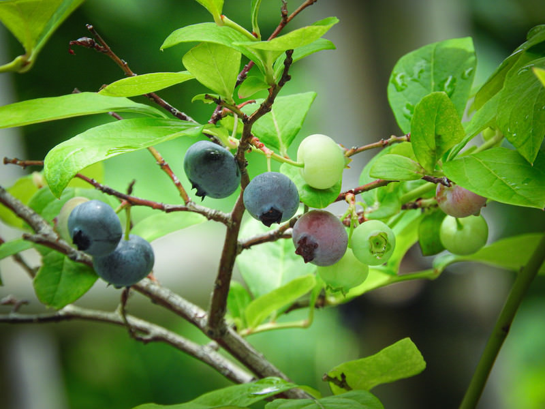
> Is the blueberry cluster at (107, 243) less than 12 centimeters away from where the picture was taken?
No.
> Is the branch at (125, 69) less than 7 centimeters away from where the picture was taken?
No.
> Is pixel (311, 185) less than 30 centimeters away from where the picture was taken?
Yes.
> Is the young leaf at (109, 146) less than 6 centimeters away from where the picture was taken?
No.
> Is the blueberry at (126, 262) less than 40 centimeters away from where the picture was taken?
Yes.
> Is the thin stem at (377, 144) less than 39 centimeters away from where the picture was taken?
Yes.
